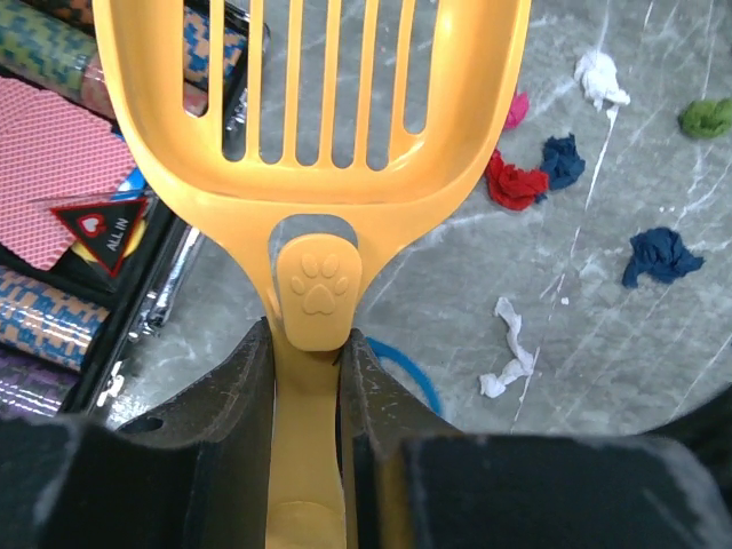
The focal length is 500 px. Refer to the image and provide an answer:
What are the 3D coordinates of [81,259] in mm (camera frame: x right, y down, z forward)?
(-177, -10, 294)

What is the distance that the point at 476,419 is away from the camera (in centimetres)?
37.7

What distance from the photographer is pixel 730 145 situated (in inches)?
17.79

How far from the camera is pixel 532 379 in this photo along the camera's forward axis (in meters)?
0.39

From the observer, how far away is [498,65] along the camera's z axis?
133mm

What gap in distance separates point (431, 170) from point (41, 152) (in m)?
0.25

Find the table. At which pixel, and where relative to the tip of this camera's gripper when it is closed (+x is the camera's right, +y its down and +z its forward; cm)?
(594, 343), offset (19.9, 3.7, 25.9)

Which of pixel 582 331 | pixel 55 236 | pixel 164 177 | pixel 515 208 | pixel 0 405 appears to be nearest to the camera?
pixel 164 177

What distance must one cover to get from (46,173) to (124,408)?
15.4 cm

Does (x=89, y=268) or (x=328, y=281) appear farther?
(x=89, y=268)

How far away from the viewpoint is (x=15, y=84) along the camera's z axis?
27.5cm

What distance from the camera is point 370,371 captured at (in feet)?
0.35

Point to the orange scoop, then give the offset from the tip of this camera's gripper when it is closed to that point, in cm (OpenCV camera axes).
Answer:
(308,189), offset (-0.1, -4.3, -0.4)

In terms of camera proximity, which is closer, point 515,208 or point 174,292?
point 174,292

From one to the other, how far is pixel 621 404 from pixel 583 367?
4.7 cm

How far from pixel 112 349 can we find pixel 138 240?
6.9 centimetres

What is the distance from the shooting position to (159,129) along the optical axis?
0.13 metres

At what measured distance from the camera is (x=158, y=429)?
7.2 cm

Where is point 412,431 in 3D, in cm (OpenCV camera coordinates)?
(0.7, 2.5, 7.8)
